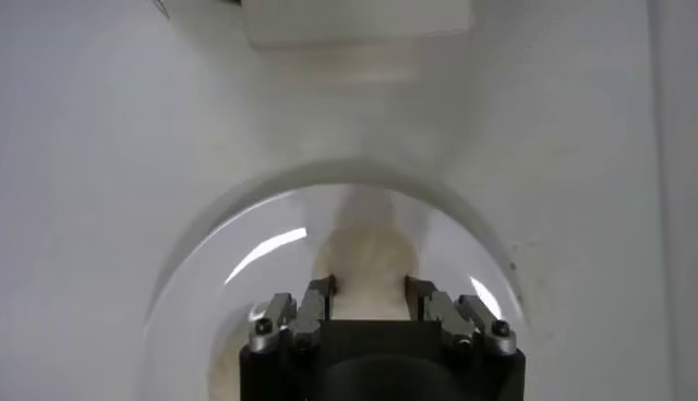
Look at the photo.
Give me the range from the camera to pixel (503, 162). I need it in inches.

13.0 inches

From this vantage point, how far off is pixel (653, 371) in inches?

13.2 inches

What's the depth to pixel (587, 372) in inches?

13.0 inches

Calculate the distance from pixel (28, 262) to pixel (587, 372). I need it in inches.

19.8 inches

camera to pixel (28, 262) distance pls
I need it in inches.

11.7 inches

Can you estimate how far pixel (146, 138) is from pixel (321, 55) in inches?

6.7 inches

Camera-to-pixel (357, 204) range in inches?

11.6 inches

